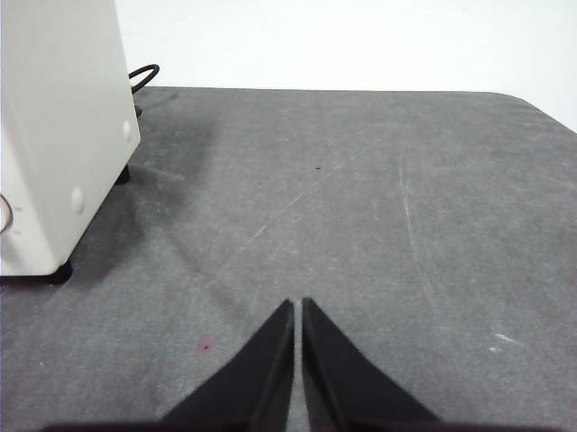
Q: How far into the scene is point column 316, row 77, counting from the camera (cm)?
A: 68.1 cm
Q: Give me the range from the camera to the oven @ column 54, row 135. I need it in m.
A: 0.249 m
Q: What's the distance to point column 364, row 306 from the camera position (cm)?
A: 28.2 cm
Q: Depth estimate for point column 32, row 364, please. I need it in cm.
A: 23.4 cm
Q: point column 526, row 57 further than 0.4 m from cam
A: yep
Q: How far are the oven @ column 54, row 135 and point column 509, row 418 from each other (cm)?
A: 30.8 cm
